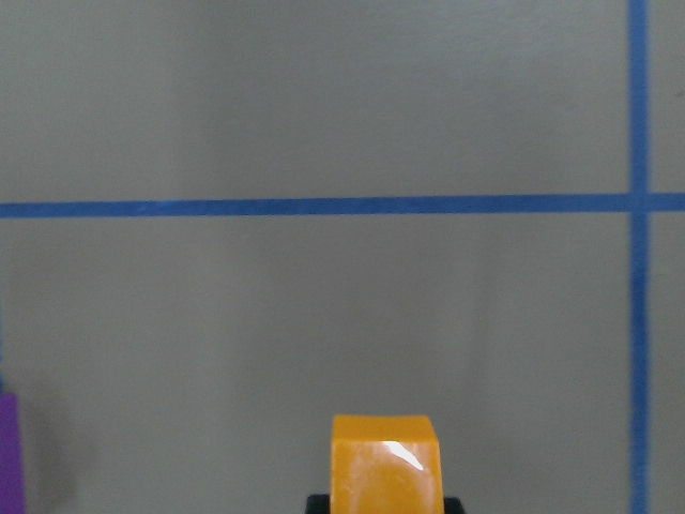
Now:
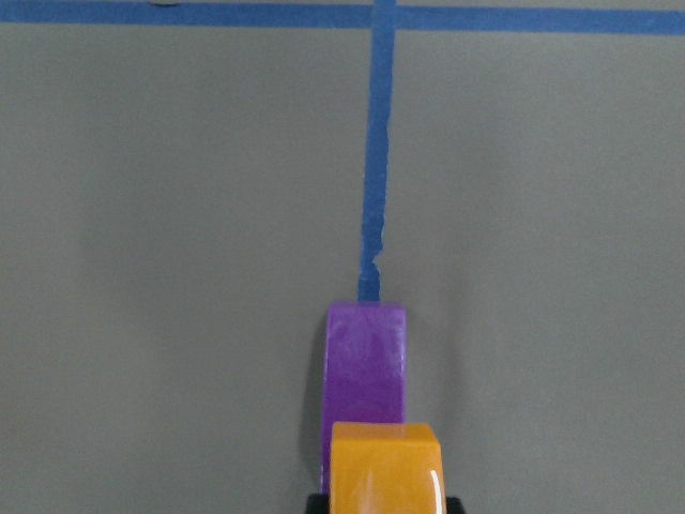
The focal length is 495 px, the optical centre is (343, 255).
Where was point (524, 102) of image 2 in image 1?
[64, 261]
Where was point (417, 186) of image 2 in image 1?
[6, 318]
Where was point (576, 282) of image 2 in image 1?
[104, 379]
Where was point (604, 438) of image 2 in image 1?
[130, 483]
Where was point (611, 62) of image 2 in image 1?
[113, 233]
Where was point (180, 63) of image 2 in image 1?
out of view
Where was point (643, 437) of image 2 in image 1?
[154, 482]
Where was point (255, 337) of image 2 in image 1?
out of view
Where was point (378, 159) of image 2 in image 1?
out of view
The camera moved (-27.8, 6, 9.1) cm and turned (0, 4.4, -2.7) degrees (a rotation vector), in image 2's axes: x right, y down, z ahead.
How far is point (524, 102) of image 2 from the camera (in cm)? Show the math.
Match in image 1: (64, 261)
Lens distortion: small
Without the rotation = (64, 261) rotated by (0, -4.4, 2.7) degrees = (12, 247)
Disparity in x = 12 - 524 = -512 px
Pixels from centre = 12 - 343 = -331 px
Depth = (focal length × move right - pixels from centre × move ahead) / disparity = (495 × (-27.8) - (-331) × 9.1) / (-512) = (-13761 - (-3012.1)) / (-512) = -10748.9 / (-512) = 21.0 cm
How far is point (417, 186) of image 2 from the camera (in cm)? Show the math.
Match in image 1: (6, 318)
Lens distortion: small
Without the rotation = (6, 318) rotated by (0, -4.4, 2.7) degrees = (-56, 304)
Disparity in x = -56 - 417 = -473 px
Pixels from centre = -56 - 343 = -399 px
Depth = (focal length × move right - pixels from centre × move ahead) / disparity = (495 × (-27.8) - (-399) × 9.1) / (-473) = (-13761 - (-3630.9)) / (-473) = -10130.1 / (-473) = 21.4 cm
